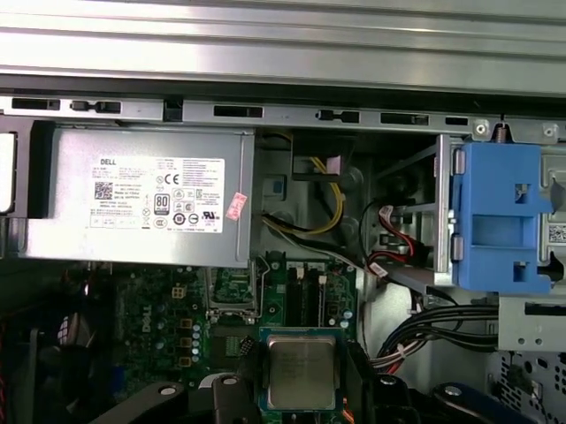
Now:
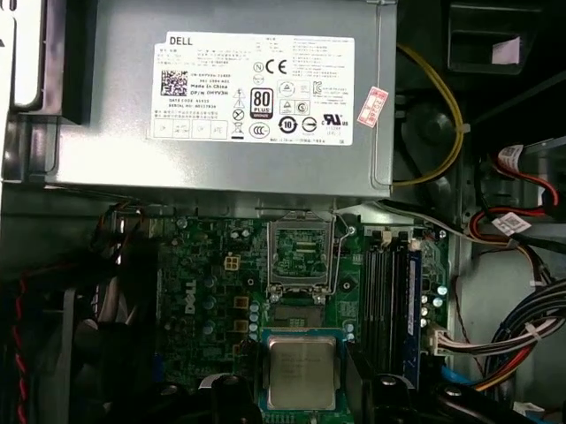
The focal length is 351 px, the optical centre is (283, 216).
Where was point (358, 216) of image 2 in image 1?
[283, 253]
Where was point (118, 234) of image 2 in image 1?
[85, 272]
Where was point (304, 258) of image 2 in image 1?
[238, 287]
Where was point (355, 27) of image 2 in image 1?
[225, 151]
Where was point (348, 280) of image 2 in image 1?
[273, 305]
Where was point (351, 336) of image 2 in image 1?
hidden
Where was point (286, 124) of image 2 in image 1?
[178, 218]
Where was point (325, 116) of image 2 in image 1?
[204, 213]
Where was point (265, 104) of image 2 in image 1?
[164, 205]
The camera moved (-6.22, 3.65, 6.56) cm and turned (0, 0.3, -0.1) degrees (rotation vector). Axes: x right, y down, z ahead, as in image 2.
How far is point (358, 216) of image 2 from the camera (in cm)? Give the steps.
Same point in image 1: (283, 253)
Lens distortion: small
Corrected for the turn = (283, 253) rotated by (0, -0.3, 0.1) degrees = (281, 253)
Shift in x = 281 - 358 = -77 px
Pixels from centre = 281 - 283 = -2 px
Depth = (focal length × move right - pixels from centre × move ahead) / shift = (351 × (-6.22) - (-2) × 6.56) / (-77) = (-2183.22 - (-13.12)) / (-77) = -2170.1 / (-77) = 28.2 cm
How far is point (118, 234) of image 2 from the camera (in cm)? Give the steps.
Same point in image 1: (85, 272)
Lens distortion: small
Corrected for the turn = (85, 272) rotated by (0, -0.3, 0.1) degrees = (82, 272)
Shift in y = 272 - 234 = 38 px
Pixels from centre = 272 - 216 = 56 px
Depth = (focal length × move down - pixels from centre × move ahead) / shift = (351 × 3.65 - 56 × 6.56) / 38 = (1281.15 - 367.36) / 38 = 913.79 / 38 = 24.0 cm
